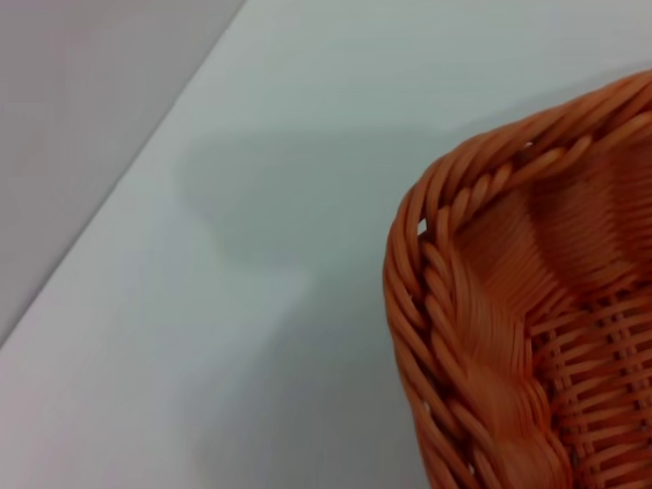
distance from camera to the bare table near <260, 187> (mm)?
294 mm from the camera.

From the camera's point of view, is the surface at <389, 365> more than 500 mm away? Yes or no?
No

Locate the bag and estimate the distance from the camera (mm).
This photo doesn't show any bag.

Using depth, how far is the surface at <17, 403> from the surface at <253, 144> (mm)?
About 149 mm apart.

